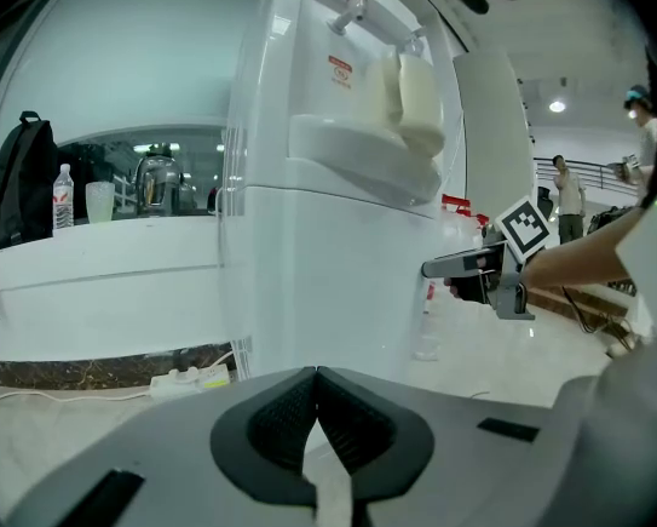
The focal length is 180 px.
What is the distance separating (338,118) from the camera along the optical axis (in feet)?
0.392

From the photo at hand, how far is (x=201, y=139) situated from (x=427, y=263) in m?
0.856

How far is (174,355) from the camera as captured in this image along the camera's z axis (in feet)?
1.001

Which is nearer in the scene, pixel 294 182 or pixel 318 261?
pixel 294 182

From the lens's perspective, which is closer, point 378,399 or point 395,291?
point 378,399

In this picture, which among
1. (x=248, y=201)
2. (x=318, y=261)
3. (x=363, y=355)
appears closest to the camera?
(x=248, y=201)

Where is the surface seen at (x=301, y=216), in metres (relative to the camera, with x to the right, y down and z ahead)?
(-0.020, -0.036, 0.137)

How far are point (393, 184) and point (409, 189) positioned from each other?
0.029 metres

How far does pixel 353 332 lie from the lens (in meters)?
0.195

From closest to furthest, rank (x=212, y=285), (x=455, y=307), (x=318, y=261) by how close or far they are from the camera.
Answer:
(x=318, y=261), (x=212, y=285), (x=455, y=307)

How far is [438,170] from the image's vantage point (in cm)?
19.4

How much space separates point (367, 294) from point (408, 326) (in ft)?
0.426

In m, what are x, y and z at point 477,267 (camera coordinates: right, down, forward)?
(0.197, 0.002, 0.208)

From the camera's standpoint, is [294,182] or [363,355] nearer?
[294,182]

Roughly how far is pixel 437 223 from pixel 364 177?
184mm

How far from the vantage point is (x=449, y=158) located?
1.071m

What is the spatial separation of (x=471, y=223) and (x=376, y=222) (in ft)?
1.707

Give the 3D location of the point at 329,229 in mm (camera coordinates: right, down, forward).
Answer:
(1, -29, 153)

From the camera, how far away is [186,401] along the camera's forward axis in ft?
0.172

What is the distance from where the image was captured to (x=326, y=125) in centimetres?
11.9

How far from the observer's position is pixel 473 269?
212 mm

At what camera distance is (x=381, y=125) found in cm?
13.4

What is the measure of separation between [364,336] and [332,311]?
67mm
